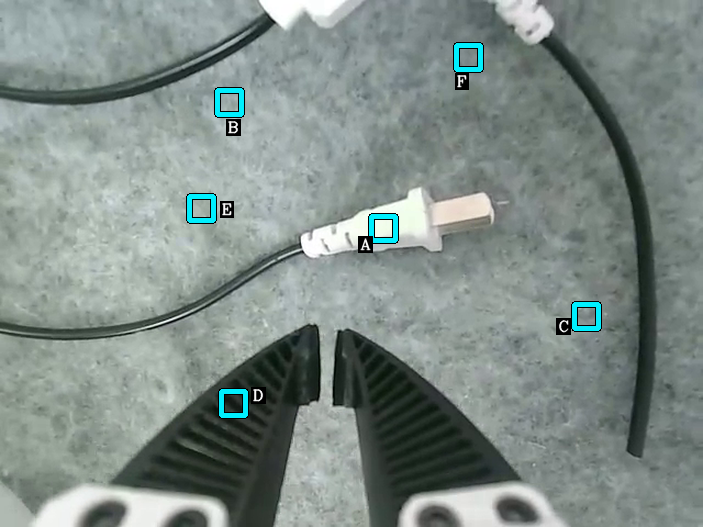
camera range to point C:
15.0 centimetres
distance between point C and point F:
8.4 centimetres
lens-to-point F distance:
13.9 centimetres
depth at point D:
9.8 centimetres
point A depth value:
13.2 centimetres
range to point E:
15.2 centimetres
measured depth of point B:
14.6 centimetres
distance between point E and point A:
5.9 centimetres
